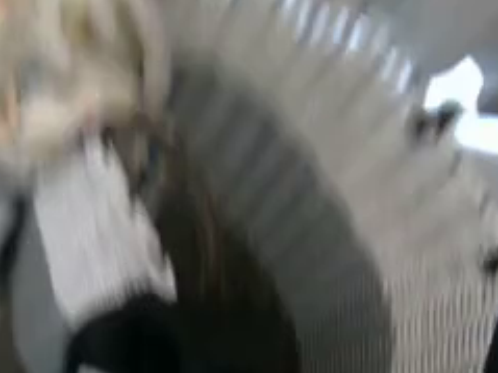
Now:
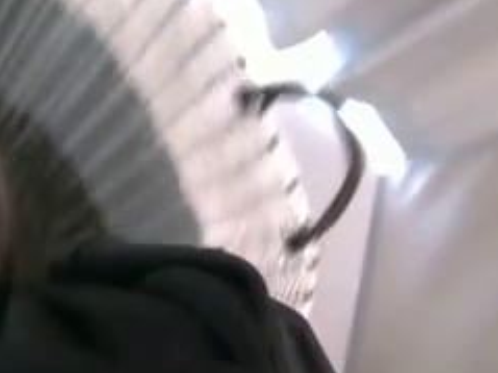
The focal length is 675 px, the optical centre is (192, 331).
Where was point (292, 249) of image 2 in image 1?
[490, 272]
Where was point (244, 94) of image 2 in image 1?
[418, 122]
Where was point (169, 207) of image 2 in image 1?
[343, 252]
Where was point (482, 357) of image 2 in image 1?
out of view
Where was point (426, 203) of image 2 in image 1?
out of view
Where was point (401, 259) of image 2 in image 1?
out of view
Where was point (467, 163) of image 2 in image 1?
out of view
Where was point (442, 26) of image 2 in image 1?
out of view
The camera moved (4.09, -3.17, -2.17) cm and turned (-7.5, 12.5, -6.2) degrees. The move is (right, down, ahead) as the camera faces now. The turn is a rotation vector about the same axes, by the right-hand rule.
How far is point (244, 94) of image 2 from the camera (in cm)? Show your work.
Same point in image 1: (418, 122)
Lens distortion: small
With the camera's turn undone = (418, 122) rotated by (7.5, -12.5, 6.2) degrees = (295, 52)
Shift in x = 295 − 244 = 51 px
Pixels from centre = 295 − 192 = 103 px
Depth = (focal length × move right − pixels from centre × move ahead) ÷ shift = (675 × 4.09 − 103 × (-2.17)) ÷ 51 = (2760.75 − (-223.51)) ÷ 51 = 2984.26 ÷ 51 = 58.5 cm
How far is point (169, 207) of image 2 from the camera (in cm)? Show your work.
Same point in image 1: (343, 252)
Lens distortion: small
With the camera's turn undone = (343, 252) rotated by (7.5, -12.5, 6.2) degrees = (207, 173)
Shift in x = 207 − 169 = 38 px
Pixels from centre = 207 − 192 = 15 px
Depth = (focal length × move right − pixels from centre × move ahead) ÷ shift = (675 × 4.09 − 15 × (-2.17)) ÷ 38 = (2760.75 − (-32.55)) ÷ 38 = 2793.3 ÷ 38 = 73.5 cm
